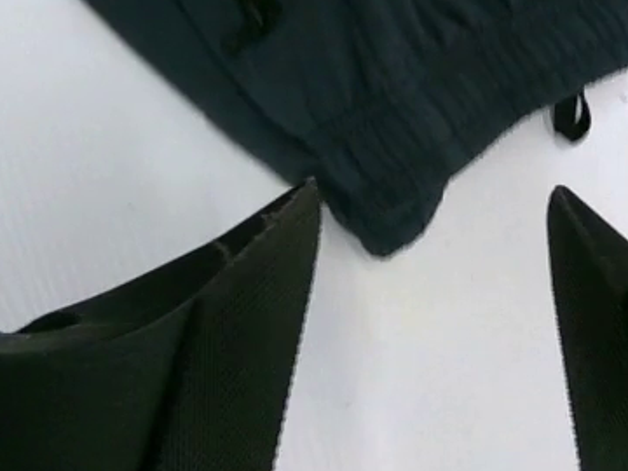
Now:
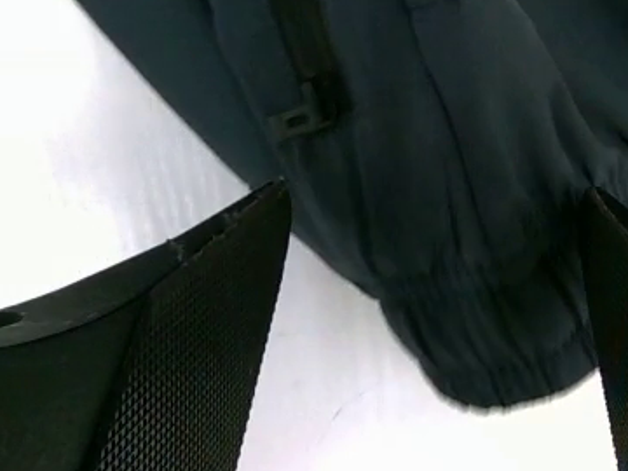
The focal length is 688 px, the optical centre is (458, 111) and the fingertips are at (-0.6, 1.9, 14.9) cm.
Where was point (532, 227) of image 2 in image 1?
[411, 65]
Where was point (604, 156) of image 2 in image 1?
[449, 27]
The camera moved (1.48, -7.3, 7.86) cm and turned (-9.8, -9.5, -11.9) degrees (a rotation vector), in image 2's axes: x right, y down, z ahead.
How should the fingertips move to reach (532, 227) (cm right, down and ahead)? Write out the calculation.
Match in image 1: (411, 65)
Lens distortion: small
Without the rotation = (411, 65) rotated by (9.8, 9.5, 11.9) degrees = (548, -53)
Disparity in y = -53 - 227 = -280 px
Pixels from centre = -53 - 111 = -164 px
Depth = (focal length * move down - pixels from centre * move ahead) / disparity = (688 * (-7.3) - (-164) * 7.86) / (-280) = (-5022.4 - (-1289.04)) / (-280) = -3733.36 / (-280) = 13.3 cm
Right of the camera = (x - centre x) * depth / focal length = (532 - 458) * 13.3 / 688 = 1.4 cm
Down from the camera = (y - centre y) * depth / focal length = (227 - 111) * 13.3 / 688 = 2.2 cm
Offset = (right, down, depth) - fingertips = (1.4, 2.2, 13.3) - (-0.6, 1.9, 14.9) = (2.0, 0.3, -1.6) cm
Would the fingertips close on that exact spot? maybe
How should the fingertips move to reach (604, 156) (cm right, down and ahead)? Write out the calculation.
Match in image 1: (449, 27)
Lens distortion: small
Without the rotation = (449, 27) rotated by (9.8, 9.5, 11.9) degrees = (596, -86)
Disparity in y = -86 - 156 = -242 px
Pixels from centre = -86 - 111 = -197 px
Depth = (focal length * move down - pixels from centre * move ahead) / disparity = (688 * (-7.3) - (-197) * 7.86) / (-242) = (-5022.4 - (-1548.42)) / (-242) = -3473.98 / (-242) = 14.4 cm
Right of the camera = (x - centre x) * depth / focal length = (604 - 458) * 14.4 / 688 = 3.1 cm
Down from the camera = (y - centre y) * depth / focal length = (156 - 111) * 14.4 / 688 = 0.9 cm
Offset = (right, down, depth) - fingertips = (3.1, 0.9, 14.4) - (-0.6, 1.9, 14.9) = (3.7, -1.0, -0.5) cm
Would the fingertips close on that exact spot? maybe
